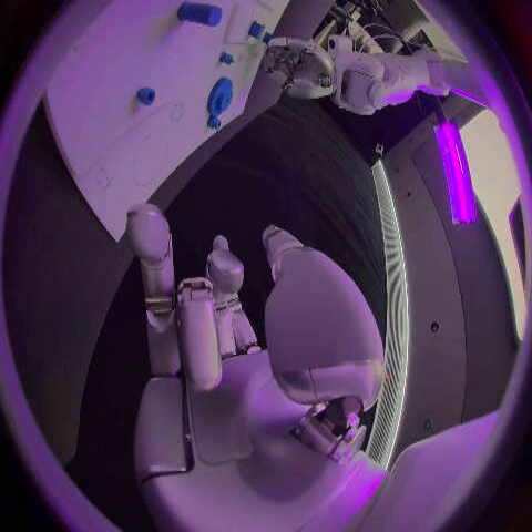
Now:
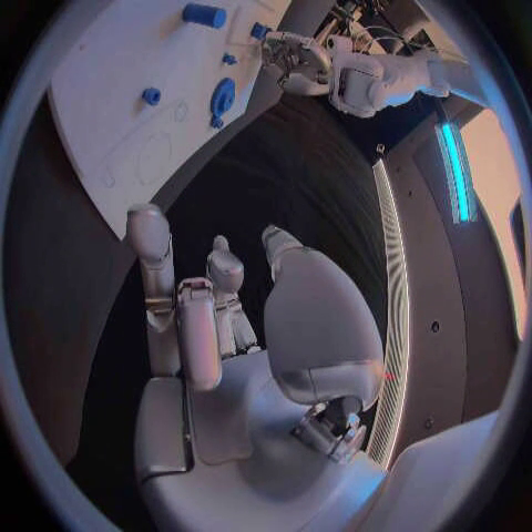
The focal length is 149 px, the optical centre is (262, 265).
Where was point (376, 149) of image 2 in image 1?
[375, 149]
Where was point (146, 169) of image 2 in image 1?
[143, 168]
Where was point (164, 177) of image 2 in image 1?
[161, 177]
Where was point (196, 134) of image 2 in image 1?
[194, 134]
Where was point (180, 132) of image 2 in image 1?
[177, 132]
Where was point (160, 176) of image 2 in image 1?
[157, 176]
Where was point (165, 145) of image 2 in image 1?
[162, 145]
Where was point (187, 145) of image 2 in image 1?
[185, 145]
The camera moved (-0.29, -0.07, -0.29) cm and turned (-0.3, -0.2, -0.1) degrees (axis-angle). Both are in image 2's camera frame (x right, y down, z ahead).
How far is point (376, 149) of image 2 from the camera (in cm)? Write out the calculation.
In image 1: (375, 149)
Lens distortion: too large to triangulate
Depth ≈ 201.8 cm
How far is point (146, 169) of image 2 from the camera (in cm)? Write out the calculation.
In image 1: (143, 168)
Lens distortion: too large to triangulate
Depth ≈ 14.8 cm
